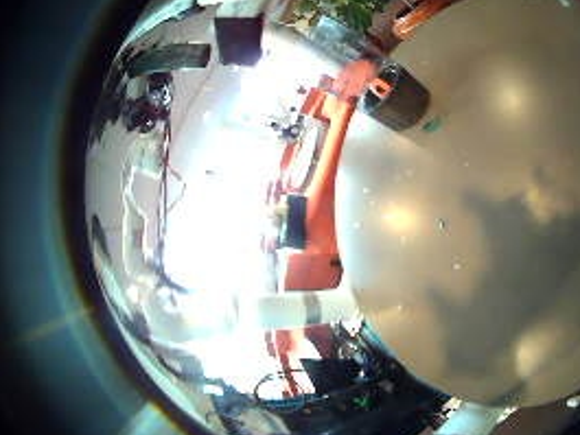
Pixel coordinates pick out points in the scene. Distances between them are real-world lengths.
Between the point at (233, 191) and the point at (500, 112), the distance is 565.5 cm.
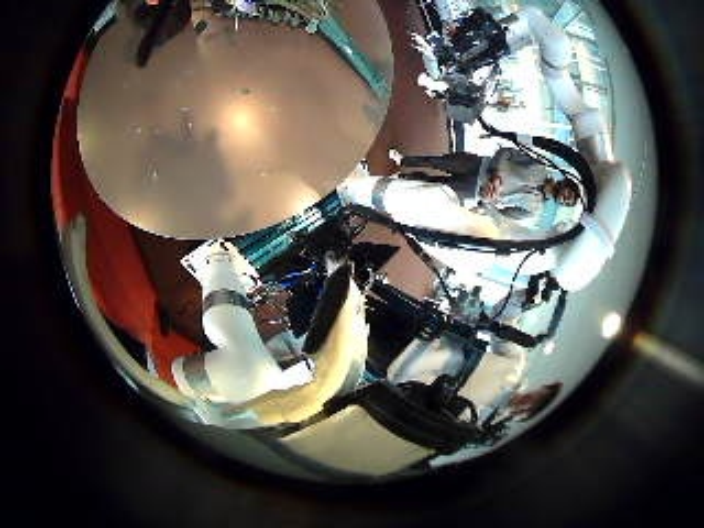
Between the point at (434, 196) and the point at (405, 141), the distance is 174.9 cm.
